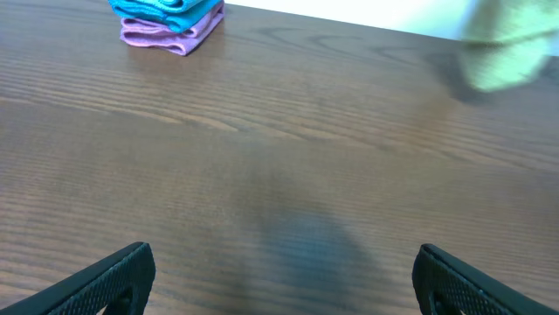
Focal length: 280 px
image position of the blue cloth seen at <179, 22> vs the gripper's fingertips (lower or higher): higher
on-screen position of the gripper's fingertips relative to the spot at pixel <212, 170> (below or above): below
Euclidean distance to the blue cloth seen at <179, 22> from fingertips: 38 centimetres
